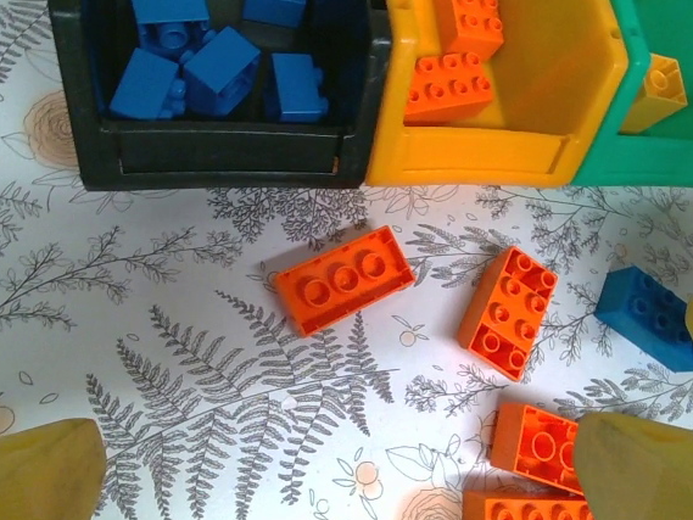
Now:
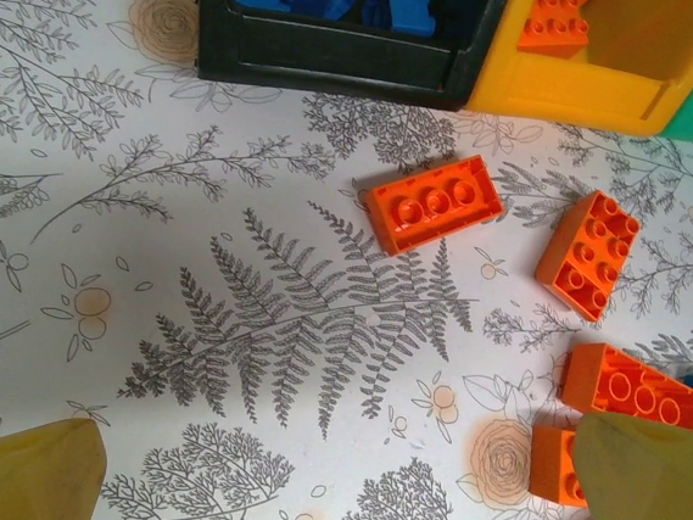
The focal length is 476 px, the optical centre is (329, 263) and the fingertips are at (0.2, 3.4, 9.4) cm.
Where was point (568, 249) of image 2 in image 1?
[484, 310]
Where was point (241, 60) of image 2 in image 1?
[124, 171]
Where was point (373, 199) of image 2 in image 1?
[280, 282]
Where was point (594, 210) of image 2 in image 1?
[509, 266]
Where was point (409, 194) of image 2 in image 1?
[317, 273]
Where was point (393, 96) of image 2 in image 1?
[288, 183]
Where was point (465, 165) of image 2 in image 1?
[374, 236]
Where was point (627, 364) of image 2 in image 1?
[551, 421]
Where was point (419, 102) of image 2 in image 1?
[316, 185]
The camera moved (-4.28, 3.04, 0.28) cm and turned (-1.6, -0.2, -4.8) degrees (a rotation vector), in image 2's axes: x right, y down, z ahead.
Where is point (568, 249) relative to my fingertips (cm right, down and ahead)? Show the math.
Same point in image 1: (484, 310)
Lens distortion: small
Corrected for the turn = (484, 310) rotated by (1.6, 0.2, 4.8) degrees = (481, 310)
Disparity in x = 481 − 568 = -87 px
Pixels from centre = 481 − 329 = 152 px
Depth = (focal length × move right − pixels from centre × move ahead) / disparity = (476 × (-4.28) − 152 × 0.28) / (-87) = (-2037.28 − 42.56) / (-87) = -2079.84 / (-87) = 23.9 cm
Right of the camera = (x − centre x) × depth / focal length = (568 − 329) × 23.9 / 476 = 12.0 cm
Down from the camera = (y − centre y) × depth / focal length = (249 − 263) × 23.9 / 476 = -0.7 cm
Offset = (right, down, depth) − fingertips = (12.0, -0.7, 23.9) − (0.2, 3.4, 9.4) = (11.8, -4.1, 14.5) cm
Between the fingers? no
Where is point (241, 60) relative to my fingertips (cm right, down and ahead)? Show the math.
Same point in image 1: (124, 171)
Lens distortion: small
Corrected for the turn = (124, 171) rotated by (1.6, 0.2, 4.8) degrees = (134, 140)
Disparity in x = 134 − 241 = -107 px
Pixels from centre = 134 − 329 = -195 px
Depth = (focal length × move right − pixels from centre × move ahead) / disparity = (476 × (-4.28) − (-195) × 0.28) / (-107) = (-2037.28 − (-54.6)) / (-107) = -1982.68 / (-107) = 18.5 cm
Right of the camera = (x − centre x) × depth / focal length = (241 − 329) × 18.5 / 476 = -3.4 cm
Down from the camera = (y − centre y) × depth / focal length = (60 − 263) × 18.5 / 476 = -7.9 cm
Offset = (right, down, depth) − fingertips = (-3.4, -7.9, 18.5) − (0.2, 3.4, 9.4) = (-3.6, -11.3, 9.1) cm
Between the fingers? no
